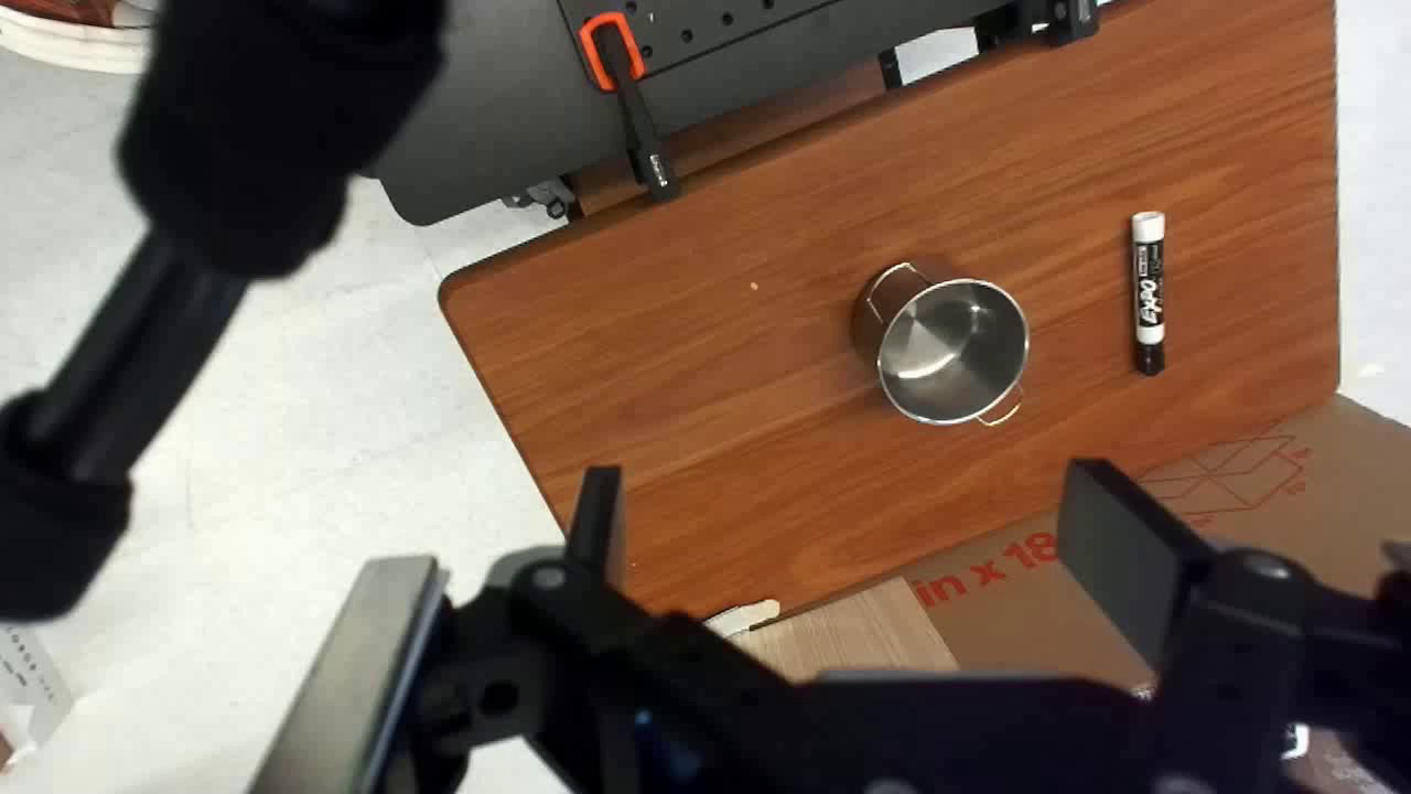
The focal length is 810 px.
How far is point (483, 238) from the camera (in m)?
1.261
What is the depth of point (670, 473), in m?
0.583
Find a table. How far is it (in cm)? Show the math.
Location: (684, 364)
Edges: (531, 472), (1333, 162)
Size in pixels = sqrt((1333 - 531)^2 + (472 - 162)^2) = 860 px
Physical size ≈ 60.8 cm
Distance = focal length * physical size / size in pixels = 810 * 60.8 / 860 = 57.3 cm
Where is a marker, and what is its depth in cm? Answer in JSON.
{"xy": [1150, 297], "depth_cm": 58.6}
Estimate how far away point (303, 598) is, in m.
1.485
